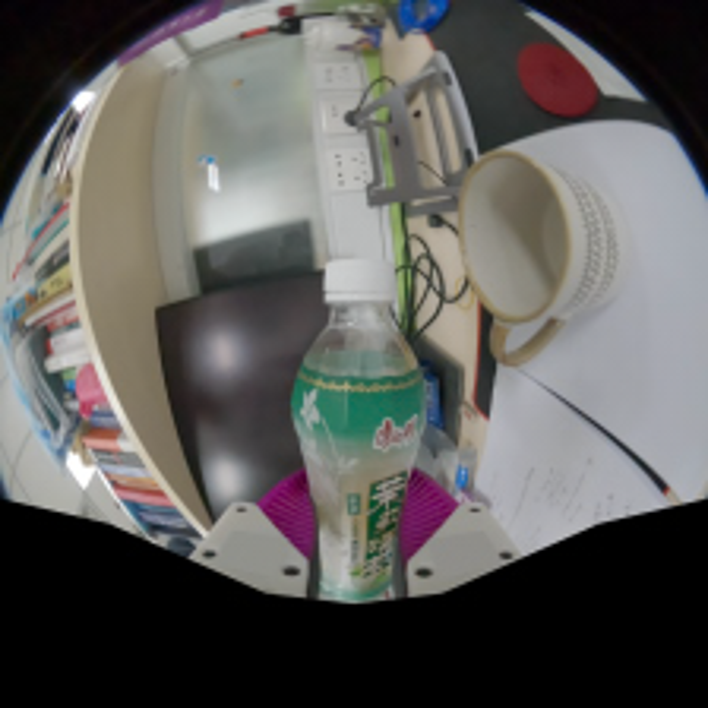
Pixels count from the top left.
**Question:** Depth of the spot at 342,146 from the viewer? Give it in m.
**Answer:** Close to 0.377 metres.

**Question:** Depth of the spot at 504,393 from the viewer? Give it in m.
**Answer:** Close to 0.267 metres.

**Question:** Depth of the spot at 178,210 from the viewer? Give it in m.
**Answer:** Close to 0.380 metres.

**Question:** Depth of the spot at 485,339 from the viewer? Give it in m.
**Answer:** Close to 0.295 metres.

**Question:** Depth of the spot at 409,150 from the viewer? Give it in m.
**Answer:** Close to 0.275 metres.

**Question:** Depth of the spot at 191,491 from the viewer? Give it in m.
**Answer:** Close to 0.387 metres.

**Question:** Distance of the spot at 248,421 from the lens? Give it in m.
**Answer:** About 0.420 metres.

